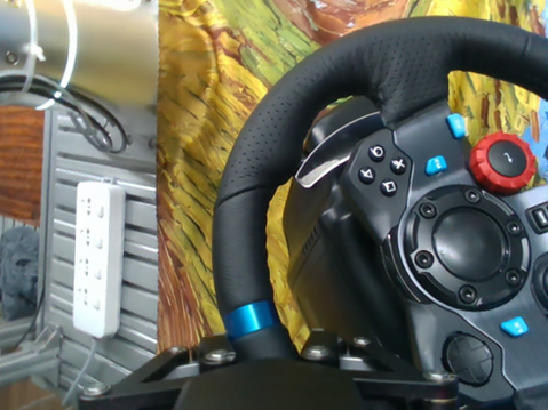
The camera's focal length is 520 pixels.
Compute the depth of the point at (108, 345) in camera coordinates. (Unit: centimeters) 73.4 cm
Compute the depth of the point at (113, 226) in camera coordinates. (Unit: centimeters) 68.6 cm
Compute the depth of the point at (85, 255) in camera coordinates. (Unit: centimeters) 70.7 cm
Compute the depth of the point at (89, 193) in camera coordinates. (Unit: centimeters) 69.7 cm
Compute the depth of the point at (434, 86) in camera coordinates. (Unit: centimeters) 20.4 cm
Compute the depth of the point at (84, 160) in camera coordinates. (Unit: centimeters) 74.7 cm
